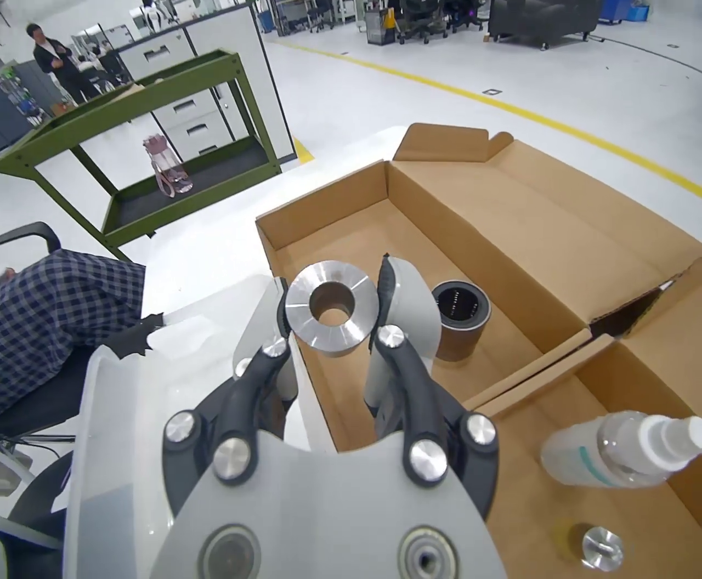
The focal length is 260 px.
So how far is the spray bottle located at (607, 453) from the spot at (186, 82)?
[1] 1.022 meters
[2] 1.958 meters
1
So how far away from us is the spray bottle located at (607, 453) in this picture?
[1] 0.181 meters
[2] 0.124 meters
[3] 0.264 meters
2
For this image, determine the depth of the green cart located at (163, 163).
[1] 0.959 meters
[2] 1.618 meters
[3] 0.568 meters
1
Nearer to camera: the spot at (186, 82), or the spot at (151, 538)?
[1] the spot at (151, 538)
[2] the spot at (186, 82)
1
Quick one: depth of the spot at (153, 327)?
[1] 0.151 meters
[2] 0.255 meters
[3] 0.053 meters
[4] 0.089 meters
2
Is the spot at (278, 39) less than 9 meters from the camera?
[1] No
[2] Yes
2
